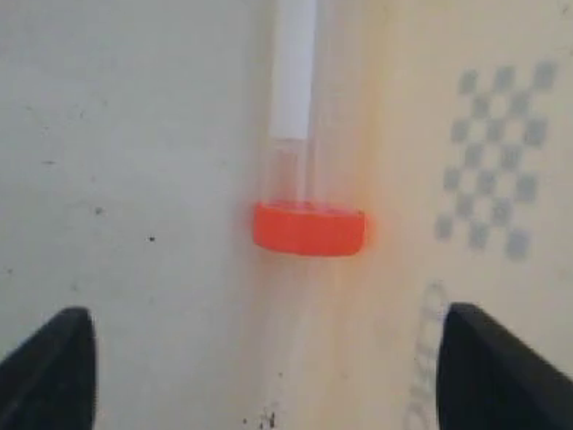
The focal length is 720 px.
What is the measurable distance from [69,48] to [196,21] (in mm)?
38

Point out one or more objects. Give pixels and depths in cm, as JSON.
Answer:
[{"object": "capped tubes", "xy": [293, 166], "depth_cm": 22.4}]

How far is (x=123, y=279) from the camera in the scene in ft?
0.69

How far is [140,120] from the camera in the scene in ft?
0.68

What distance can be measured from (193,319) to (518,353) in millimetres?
130

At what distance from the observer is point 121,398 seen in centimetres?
21.2

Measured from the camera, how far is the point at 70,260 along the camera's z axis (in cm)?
20.4

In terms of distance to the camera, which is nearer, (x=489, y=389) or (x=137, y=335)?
(x=489, y=389)

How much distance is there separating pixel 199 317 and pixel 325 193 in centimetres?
5.5

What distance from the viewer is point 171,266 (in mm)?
214

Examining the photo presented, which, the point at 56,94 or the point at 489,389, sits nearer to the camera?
the point at 489,389

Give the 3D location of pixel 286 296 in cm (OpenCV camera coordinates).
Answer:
(0.0, 2.5, 22.7)

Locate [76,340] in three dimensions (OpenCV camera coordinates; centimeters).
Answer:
(-3.1, 1.8, 10.7)

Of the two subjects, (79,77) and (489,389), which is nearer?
(489,389)

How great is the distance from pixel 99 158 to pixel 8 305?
0.05 m

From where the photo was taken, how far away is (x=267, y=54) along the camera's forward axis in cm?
21.8

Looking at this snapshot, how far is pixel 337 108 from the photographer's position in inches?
8.95

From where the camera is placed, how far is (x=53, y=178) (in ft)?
0.66
